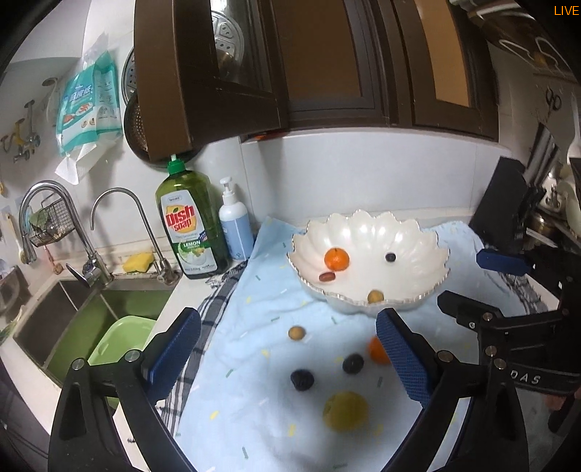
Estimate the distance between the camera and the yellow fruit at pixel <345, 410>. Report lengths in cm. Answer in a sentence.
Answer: From the lens, the yellow fruit at pixel <345, 410> is about 16.7 centimetres away.
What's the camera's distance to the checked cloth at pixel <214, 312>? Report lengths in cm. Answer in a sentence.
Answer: Looking through the camera, the checked cloth at pixel <214, 312> is about 35.6 centimetres away.
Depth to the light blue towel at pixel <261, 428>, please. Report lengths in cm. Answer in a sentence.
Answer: From where the picture was taken, the light blue towel at pixel <261, 428> is about 18.6 centimetres away.
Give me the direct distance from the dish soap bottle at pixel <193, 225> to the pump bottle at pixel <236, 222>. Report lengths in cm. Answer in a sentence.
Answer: The direct distance between the dish soap bottle at pixel <193, 225> and the pump bottle at pixel <236, 222> works out to 8.8 centimetres.
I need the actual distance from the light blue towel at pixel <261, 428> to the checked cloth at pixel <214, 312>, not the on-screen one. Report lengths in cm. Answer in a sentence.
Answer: Measured point to point, the light blue towel at pixel <261, 428> and the checked cloth at pixel <214, 312> are 21.5 centimetres apart.
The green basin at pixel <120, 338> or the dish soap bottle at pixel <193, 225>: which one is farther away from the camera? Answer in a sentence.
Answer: As for the green basin at pixel <120, 338> and the dish soap bottle at pixel <193, 225>, the farther away is the green basin.
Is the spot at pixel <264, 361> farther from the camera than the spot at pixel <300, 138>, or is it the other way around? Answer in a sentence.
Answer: As for the spot at pixel <264, 361> and the spot at pixel <300, 138>, the farther away is the spot at pixel <300, 138>.
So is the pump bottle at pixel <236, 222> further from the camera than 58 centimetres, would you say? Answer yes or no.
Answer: no
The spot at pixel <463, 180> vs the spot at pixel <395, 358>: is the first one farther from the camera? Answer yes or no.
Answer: yes
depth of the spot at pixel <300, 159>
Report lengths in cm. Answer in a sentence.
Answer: The spot at pixel <300, 159> is at a depth of 43.8 centimetres.
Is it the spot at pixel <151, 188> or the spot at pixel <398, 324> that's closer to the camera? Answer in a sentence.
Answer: In the depth comparison of the spot at pixel <151, 188> and the spot at pixel <398, 324>, the closer one is the spot at pixel <398, 324>.
